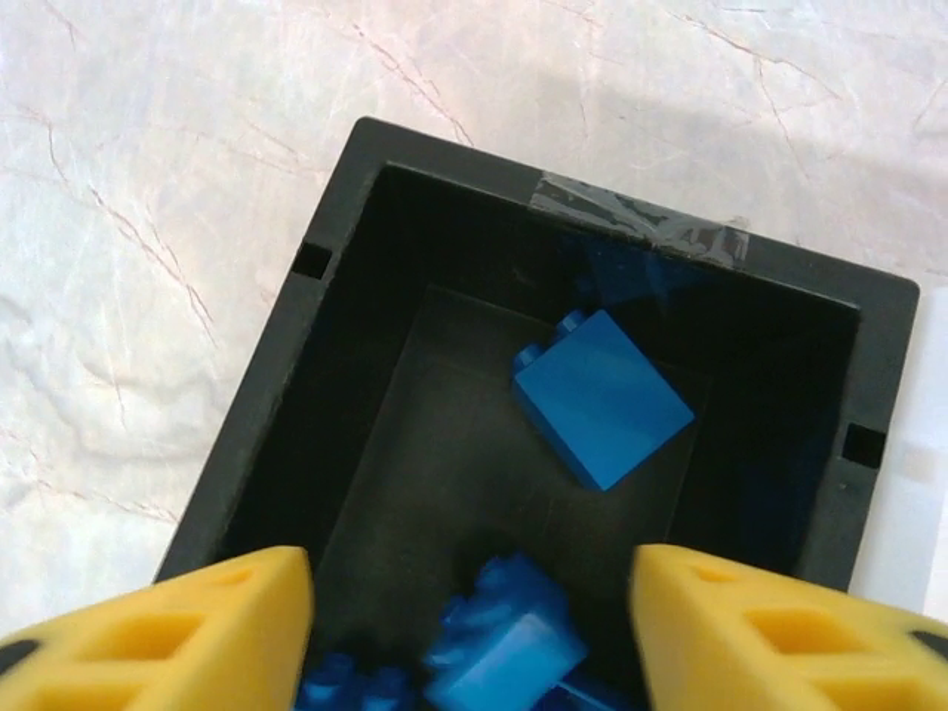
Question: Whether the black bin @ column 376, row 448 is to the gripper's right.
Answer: nope

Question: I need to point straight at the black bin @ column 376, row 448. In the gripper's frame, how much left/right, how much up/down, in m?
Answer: left by 0.029 m / down by 0.034 m

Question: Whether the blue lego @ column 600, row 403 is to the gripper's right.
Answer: yep

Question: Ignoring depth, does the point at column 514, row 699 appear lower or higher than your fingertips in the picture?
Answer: lower

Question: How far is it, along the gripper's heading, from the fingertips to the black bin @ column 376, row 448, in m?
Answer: 0.085 m

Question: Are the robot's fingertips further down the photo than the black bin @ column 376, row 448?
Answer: yep

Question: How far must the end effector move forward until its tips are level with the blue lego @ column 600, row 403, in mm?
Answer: 65 mm

